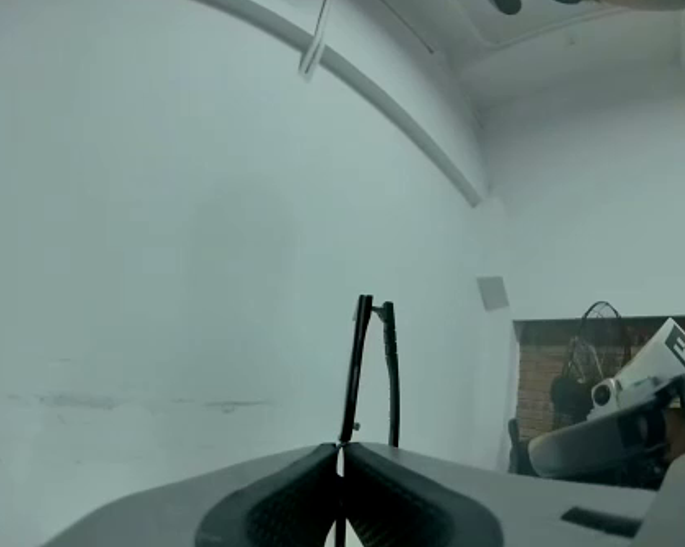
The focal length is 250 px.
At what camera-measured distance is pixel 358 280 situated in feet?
2.342

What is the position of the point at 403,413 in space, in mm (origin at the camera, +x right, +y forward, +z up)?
(222, 762, -484)

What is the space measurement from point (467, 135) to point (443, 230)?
937 mm

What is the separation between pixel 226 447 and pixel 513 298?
5.134ft

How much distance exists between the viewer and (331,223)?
68.2 centimetres

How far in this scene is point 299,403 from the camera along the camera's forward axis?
0.520 meters

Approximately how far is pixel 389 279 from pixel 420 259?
224 mm

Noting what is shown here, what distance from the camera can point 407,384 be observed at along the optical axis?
0.794m

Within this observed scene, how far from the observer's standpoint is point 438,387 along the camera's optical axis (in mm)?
933

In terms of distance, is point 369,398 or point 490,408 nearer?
point 369,398

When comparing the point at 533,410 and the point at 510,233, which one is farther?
the point at 510,233

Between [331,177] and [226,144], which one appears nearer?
[226,144]

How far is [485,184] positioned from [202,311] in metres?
1.872

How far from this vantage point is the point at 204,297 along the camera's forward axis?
0.435 meters

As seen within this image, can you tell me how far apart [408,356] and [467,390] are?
2.050 feet

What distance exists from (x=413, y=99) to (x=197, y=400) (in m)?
1.392

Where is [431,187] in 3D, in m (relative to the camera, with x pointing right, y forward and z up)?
(0.414, 1.134, 0.412)

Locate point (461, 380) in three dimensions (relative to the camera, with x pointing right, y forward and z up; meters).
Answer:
(0.601, 1.085, -0.515)

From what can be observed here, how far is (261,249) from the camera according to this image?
0.534 metres

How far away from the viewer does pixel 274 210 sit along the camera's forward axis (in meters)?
0.572

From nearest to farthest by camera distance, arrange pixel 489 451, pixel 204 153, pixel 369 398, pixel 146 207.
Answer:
1. pixel 146 207
2. pixel 204 153
3. pixel 369 398
4. pixel 489 451

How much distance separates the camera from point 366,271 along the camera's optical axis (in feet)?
2.438

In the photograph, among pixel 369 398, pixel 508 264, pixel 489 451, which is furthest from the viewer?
pixel 508 264
